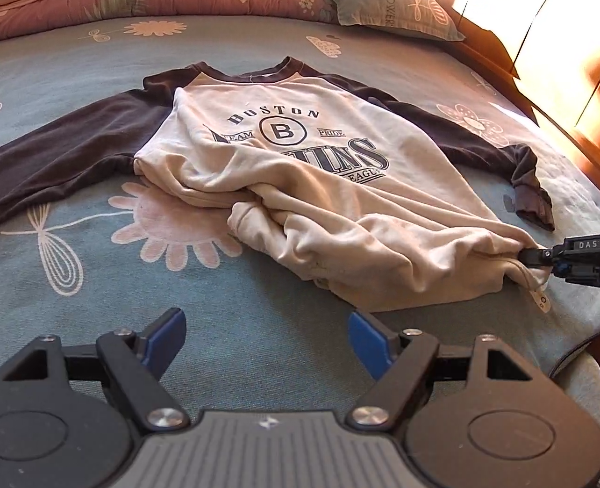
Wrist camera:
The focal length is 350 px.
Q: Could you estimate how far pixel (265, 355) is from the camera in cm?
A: Pixel (265, 355) sits 24.1 centimetres from the camera.
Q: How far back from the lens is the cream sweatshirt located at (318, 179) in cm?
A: Relative to the camera, the cream sweatshirt located at (318, 179) sits at a depth of 32.4 centimetres.
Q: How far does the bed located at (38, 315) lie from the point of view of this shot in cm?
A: From the viewpoint of this photo, the bed located at (38, 315) is 21.0 centimetres away.
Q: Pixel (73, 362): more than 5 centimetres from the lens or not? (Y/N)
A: Y
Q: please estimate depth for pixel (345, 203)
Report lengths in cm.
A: Looking through the camera, pixel (345, 203) is about 33.1 centimetres away.
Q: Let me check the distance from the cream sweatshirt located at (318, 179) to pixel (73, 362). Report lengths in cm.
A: Going straight from the cream sweatshirt located at (318, 179) to pixel (73, 362) covers 27.3 centimetres.
